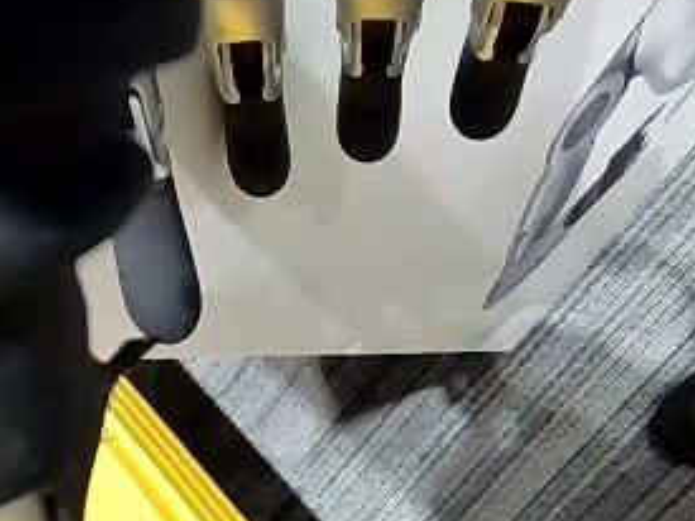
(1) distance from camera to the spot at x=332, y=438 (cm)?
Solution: That's 63.4 centimeters.
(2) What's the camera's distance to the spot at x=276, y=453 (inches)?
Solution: The spot at x=276, y=453 sits about 25.8 inches away.
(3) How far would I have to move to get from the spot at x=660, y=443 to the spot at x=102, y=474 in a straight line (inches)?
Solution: About 14.9 inches, straight-line.
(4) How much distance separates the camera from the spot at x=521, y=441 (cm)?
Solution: It's roughly 57.8 centimeters from the lens.
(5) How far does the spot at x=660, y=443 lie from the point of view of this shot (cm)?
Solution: Approximately 54.5 centimeters.
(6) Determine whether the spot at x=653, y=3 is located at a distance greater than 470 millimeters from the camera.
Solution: No
